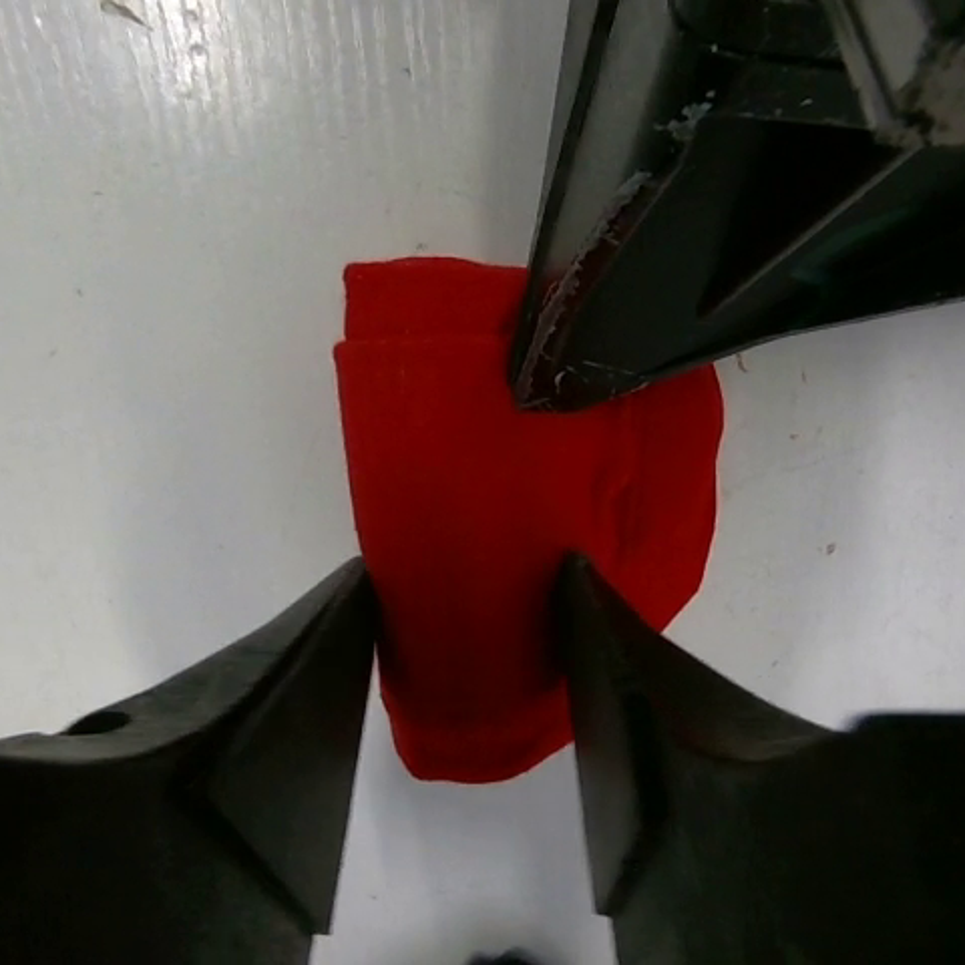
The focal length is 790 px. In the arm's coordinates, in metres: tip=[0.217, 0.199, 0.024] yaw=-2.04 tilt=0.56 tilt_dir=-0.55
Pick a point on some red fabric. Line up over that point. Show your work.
Red fabric: pixel (475, 491)
Spot straight below the gripper: (466, 576)
Offset right in the image ≈ 0.002 m
Offset up in the image ≈ 0.022 m
Image right, in the arm's axes = (cos(yaw), sin(yaw)) = (cos(-2.04), sin(-2.04)) = (-0.452, -0.892)
Image up, in the arm's axes = (-sin(yaw), cos(yaw)) = (0.892, -0.452)
Move = offset right × image right + offset up × image up = 0.002 × (-0.452, -0.892) + 0.022 × (0.892, -0.452) = (0.019, -0.012) m
Goal = tip + move = (0.217, 0.199) + (0.019, -0.012) = (0.236, 0.187) m
Length of the move = √(0.019² + (-0.012)²) = 0.022 m
Lined up before the move (within 0.02 m)? 0.022 ≥ 0.02, so no
